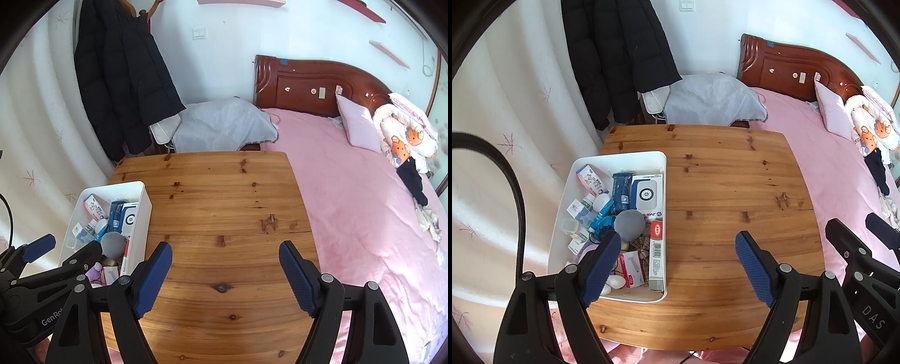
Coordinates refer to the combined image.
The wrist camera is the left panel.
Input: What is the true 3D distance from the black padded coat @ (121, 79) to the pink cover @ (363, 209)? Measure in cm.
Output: 117.2 centimeters.
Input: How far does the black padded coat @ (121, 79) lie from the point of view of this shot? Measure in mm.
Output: 492 millimeters.
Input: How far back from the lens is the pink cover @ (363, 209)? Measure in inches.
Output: 22.6 inches.
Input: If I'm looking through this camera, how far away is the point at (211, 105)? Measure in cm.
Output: 91.0 centimeters.
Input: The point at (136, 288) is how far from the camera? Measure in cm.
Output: 6.5 centimeters.
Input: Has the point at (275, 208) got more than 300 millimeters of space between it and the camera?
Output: Yes.
